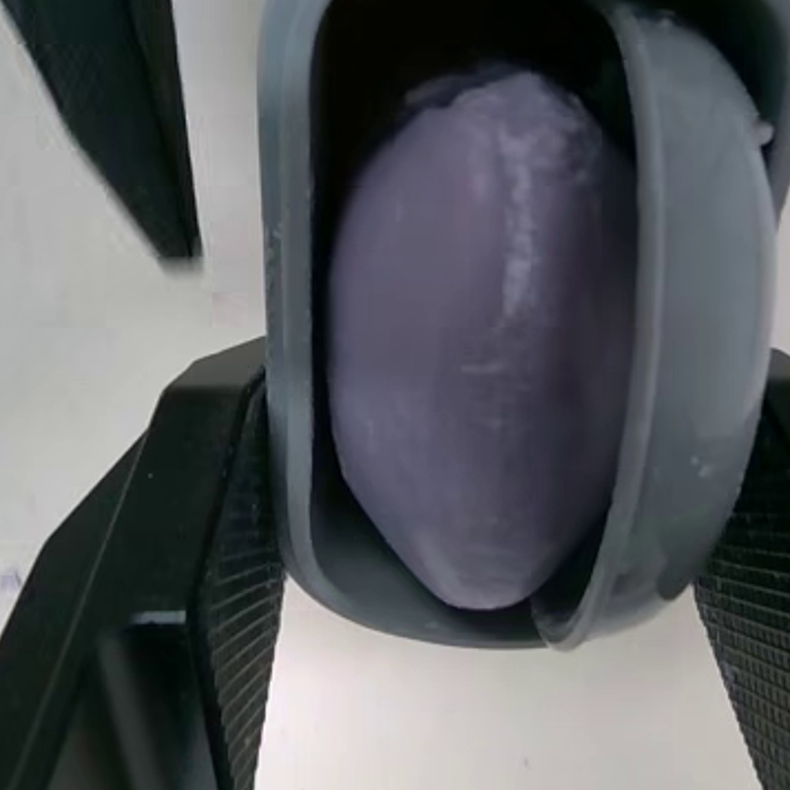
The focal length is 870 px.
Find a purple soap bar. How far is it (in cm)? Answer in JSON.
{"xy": [485, 242], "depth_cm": 5.6}
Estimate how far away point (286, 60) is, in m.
0.063
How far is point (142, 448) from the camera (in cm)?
6.6
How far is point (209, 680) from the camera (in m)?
0.061
